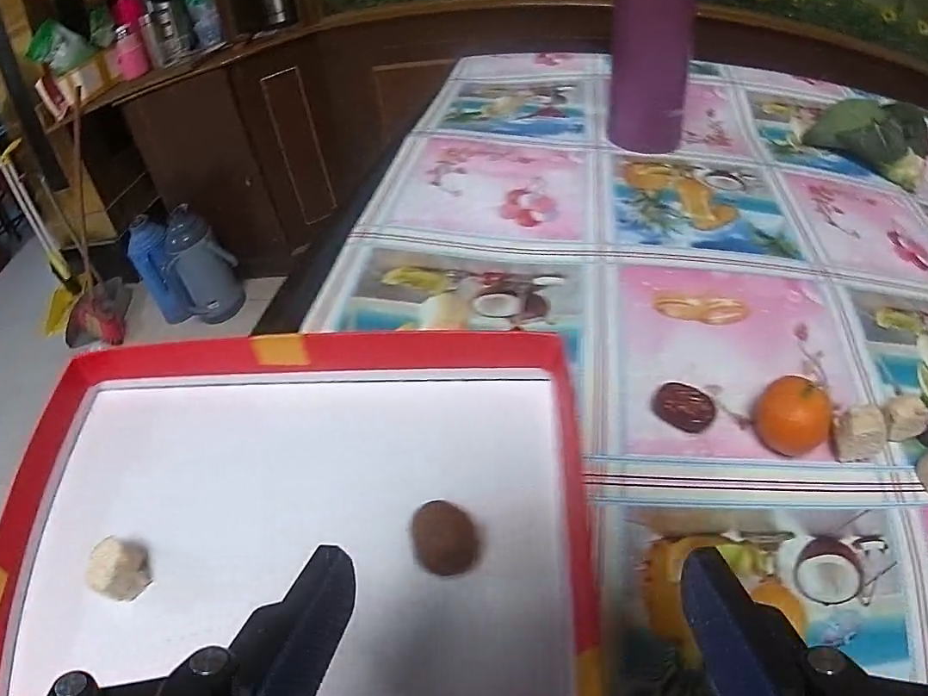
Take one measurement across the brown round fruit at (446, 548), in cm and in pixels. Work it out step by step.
Real size ≈ 2.6 cm
Opposite edges: (446, 500), (446, 577)
Apparent size = 577 - 500 = 77 px
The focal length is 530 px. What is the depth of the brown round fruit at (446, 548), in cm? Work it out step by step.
Depth = focal length * real size / apparent size = 530 * 2.6 / 77 = 17.9 cm
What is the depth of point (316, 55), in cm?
106.9
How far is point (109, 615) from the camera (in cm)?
16.2
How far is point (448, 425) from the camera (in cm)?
22.2
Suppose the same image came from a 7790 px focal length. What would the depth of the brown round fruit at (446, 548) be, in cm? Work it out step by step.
Depth = focal length * real size / apparent size = 7790 * 2.6 / 77 = 263.0 cm
